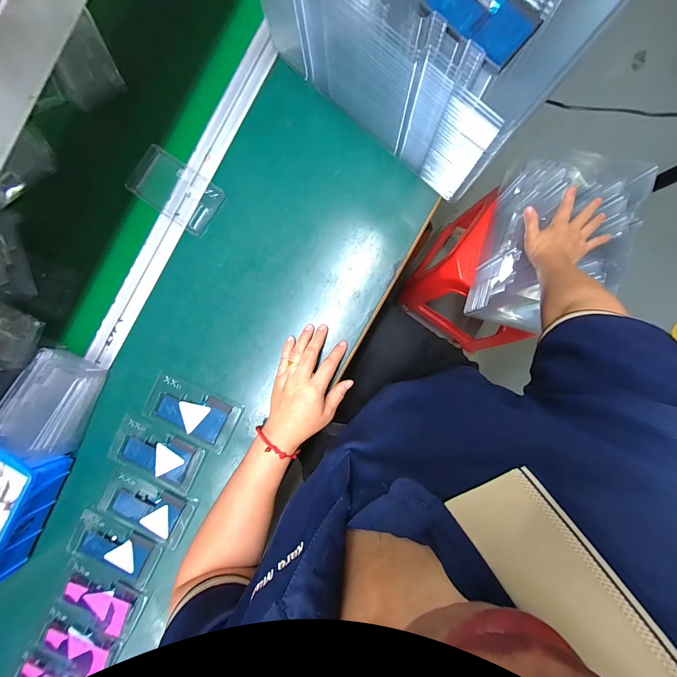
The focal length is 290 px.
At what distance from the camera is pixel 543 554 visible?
12.5cm

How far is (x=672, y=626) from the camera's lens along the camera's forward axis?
104 mm

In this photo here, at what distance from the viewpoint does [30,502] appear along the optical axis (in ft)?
1.239

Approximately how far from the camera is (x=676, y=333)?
1068 millimetres

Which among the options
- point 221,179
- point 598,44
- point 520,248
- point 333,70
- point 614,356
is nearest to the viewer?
point 614,356

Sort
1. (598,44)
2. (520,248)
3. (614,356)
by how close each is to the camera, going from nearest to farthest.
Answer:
(614,356) < (520,248) < (598,44)

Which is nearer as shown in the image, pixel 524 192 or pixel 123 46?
pixel 123 46

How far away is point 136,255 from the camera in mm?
429

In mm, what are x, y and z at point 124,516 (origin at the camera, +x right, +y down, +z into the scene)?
(-307, 255, 414)

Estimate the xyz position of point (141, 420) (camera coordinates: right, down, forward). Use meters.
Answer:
(-0.278, 0.115, 0.408)

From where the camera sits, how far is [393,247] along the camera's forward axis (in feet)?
1.323

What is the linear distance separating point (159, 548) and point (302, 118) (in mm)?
653

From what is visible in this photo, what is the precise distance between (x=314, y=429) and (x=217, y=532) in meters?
0.170

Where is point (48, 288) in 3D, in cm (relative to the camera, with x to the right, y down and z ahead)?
(-42.5, -7.3, 42.1)

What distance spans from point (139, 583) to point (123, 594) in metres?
0.029

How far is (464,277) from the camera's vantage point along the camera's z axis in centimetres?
65.9

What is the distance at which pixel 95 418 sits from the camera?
1.379 feet

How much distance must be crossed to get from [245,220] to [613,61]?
1567 millimetres

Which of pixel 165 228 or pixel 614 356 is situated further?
pixel 165 228

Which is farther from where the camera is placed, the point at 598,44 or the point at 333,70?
the point at 598,44

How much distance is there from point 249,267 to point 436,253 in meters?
0.772

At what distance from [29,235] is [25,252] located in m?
0.025
